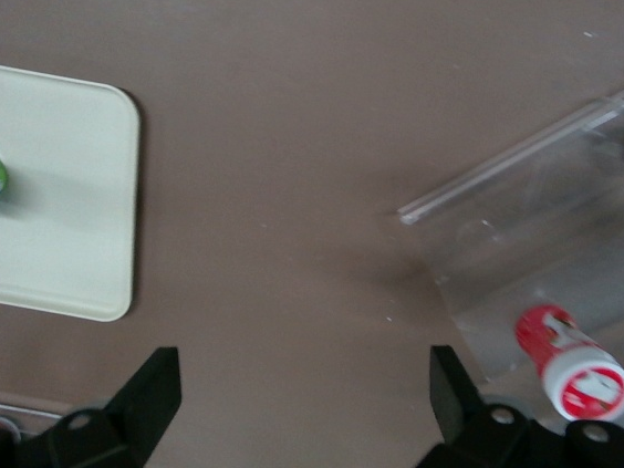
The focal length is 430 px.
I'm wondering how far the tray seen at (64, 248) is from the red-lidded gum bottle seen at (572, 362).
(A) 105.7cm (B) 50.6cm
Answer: (B)
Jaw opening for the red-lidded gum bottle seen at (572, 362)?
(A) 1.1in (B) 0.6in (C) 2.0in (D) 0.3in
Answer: (C)
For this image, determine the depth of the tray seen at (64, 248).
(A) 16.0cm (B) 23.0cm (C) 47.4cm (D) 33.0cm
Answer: (C)
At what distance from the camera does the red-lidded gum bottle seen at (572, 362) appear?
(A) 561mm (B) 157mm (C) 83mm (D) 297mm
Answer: (D)
